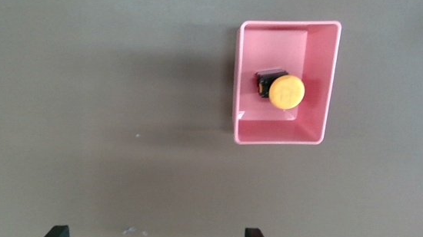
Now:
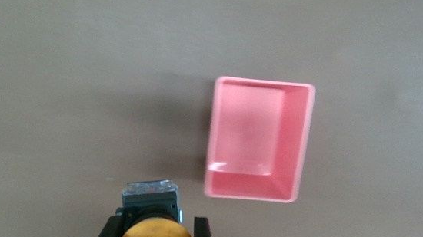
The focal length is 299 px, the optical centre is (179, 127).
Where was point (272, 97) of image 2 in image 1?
[296, 39]
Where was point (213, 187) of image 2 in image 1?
[240, 135]
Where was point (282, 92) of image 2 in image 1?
[307, 33]
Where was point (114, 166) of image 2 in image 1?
[141, 124]
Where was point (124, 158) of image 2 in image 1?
[150, 114]
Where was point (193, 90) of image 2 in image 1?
[213, 40]
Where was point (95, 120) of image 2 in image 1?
[118, 80]
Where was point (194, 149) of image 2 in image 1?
[219, 100]
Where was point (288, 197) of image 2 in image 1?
[316, 139]
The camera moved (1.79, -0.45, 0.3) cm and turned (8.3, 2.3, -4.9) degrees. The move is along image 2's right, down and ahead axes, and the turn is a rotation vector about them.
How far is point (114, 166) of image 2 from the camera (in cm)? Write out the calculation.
Match in image 1: (141, 124)
Lens distortion: small
Corrected for the turn = (141, 124) rotated by (-8.3, -2.3, 4.9) degrees = (127, 164)
Disparity in x = 127 - 114 = 13 px
Pixels from centre = 127 - 179 = -52 px
Depth = (focal length * move right - pixels from centre * move ahead) / disparity = (299 * 1.79 - (-52) * 0.3) / 13 = (535.21 - (-15.6)) / 13 = 550.81 / 13 = 42.4 cm
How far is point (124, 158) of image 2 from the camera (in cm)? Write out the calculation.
Match in image 1: (150, 114)
Lens distortion: small
Corrected for the turn = (150, 114) rotated by (-8.3, -2.3, 4.9) degrees = (137, 154)
Disparity in x = 137 - 124 = 13 px
Pixels from centre = 137 - 179 = -42 px
Depth = (focal length * move right - pixels from centre * move ahead) / disparity = (299 * 1.79 - (-42) * 0.3) / 13 = (535.21 - (-12.6)) / 13 = 547.81 / 13 = 42.1 cm
